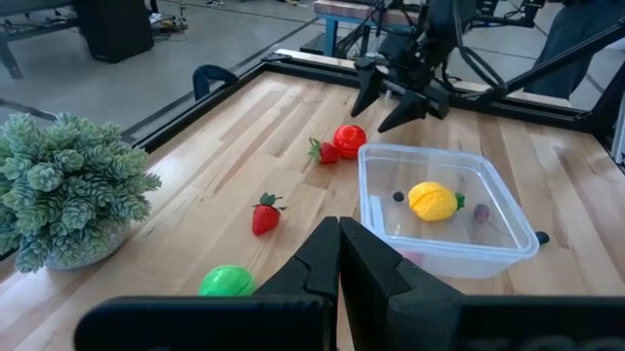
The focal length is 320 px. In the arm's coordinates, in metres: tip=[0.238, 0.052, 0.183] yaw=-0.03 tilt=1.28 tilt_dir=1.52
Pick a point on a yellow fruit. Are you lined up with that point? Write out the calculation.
Yellow fruit: at (435, 203)
Going straight down, the gripper lands: below the picture
Error right in the picture ≈ 0.145 m
Error up in the picture ≈ 0.211 m
Picture right, in the arm's axes = (cos(yaw), sin(yaw)) = (cos(-0.03), sin(-0.03)) = (1.000, -0.030)
Picture up, in the arm's axes = (-sin(yaw), cos(yaw)) = (0.030, 1.000)
Move = error right × picture right + error up × picture up = 0.145 × (1.000, -0.030) + 0.211 × (0.030, 1.000) = (0.151, 0.207) m
Goal = tip + move = (0.238, 0.052) + (0.151, 0.207) = (0.389, 0.259) m
Length of the move = √(0.151² + 0.207²) = 0.256 m
Lined up (within 0.02 m)? 0.256 ≥ 0.02, so no
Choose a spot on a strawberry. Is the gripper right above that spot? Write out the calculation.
Strawberry: at (266, 218)
Going straight down, the gripper lands: below the picture
Error right in the picture ≈ -0.056 m
Error up in the picture ≈ 0.187 m
Picture right, in the arm's axes = (cos(yaw), sin(yaw)) = (cos(-0.03), sin(-0.03)) = (1.000, -0.030)
Picture up, in the arm's axes = (-sin(yaw), cos(yaw)) = (0.030, 1.000)
Move = error right × picture right + error up × picture up = -0.056 × (1.000, -0.030) + 0.187 × (0.030, 1.000) = (-0.050, 0.189) m
Goal = tip + move = (0.238, 0.052) + (-0.050, 0.189) = (0.188, 0.241) m
Length of the move = √((-0.050)² + 0.189²) = 0.196 m
Lined up (within 0.02 m)? 0.196 ≥ 0.02, so no
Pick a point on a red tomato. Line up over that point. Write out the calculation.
Red tomato: at (350, 136)
Going straight down, the gripper lands: below the picture
Error right in the picture ≈ 0.053 m
Error up in the picture ≈ 0.351 m
Picture right, in the arm's axes = (cos(yaw), sin(yaw)) = (cos(-0.03), sin(-0.03)) = (1.000, -0.030)
Picture up, in the arm's axes = (-sin(yaw), cos(yaw)) = (0.030, 1.000)
Move = error right × picture right + error up × picture up = 0.053 × (1.000, -0.030) + 0.351 × (0.030, 1.000) = (0.064, 0.349) m
Goal = tip + move = (0.238, 0.052) + (0.064, 0.349) = (0.302, 0.401) m
Length of the move = √(0.064² + 0.349²) = 0.355 m
Already lined up (within 0.02 m)? 0.355 ≥ 0.02, so no
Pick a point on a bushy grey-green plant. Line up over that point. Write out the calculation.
Bushy grey-green plant: at (74, 180)
Going straight down, the gripper lands: below the picture
Error right in the picture ≈ -0.202 m
Error up in the picture ≈ 0.127 m
Picture right, in the arm's axes = (cos(yaw), sin(yaw)) = (cos(-0.03), sin(-0.03)) = (1.000, -0.030)
Picture up, in the arm's axes = (-sin(yaw), cos(yaw)) = (0.030, 1.000)
Move = error right × picture right + error up × picture up = -0.202 × (1.000, -0.030) + 0.127 × (0.030, 1.000) = (-0.198, 0.133) m
Goal = tip + move = (0.238, 0.052) + (-0.198, 0.133) = (0.040, 0.185) m
Length of the move = √((-0.198)² + 0.133²) = 0.239 m
Already lined up (within 0.02 m)? 0.239 ≥ 0.02, so no
